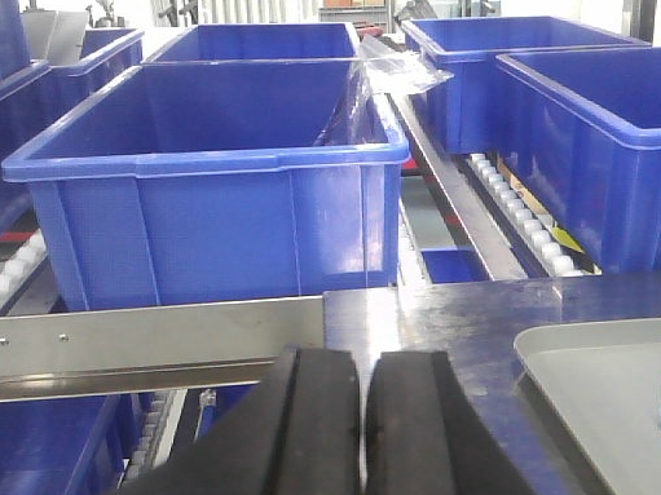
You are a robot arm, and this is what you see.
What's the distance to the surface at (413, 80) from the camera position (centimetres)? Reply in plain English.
Seen from the camera, the surface at (413, 80) lies at a depth of 77.6 cm.

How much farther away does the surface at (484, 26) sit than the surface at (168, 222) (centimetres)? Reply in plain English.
The distance from the camera to the surface at (484, 26) minus the distance to the surface at (168, 222) comes out to 79.8 cm.

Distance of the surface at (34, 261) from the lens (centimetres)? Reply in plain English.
The surface at (34, 261) lies at roughly 80.0 cm from the camera.

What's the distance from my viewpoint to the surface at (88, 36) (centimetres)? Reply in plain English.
The camera is separated from the surface at (88, 36) by 129.6 cm.

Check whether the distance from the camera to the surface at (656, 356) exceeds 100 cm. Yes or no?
no

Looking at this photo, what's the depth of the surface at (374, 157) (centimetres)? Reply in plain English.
The surface at (374, 157) appears at a camera distance of 56.0 cm.

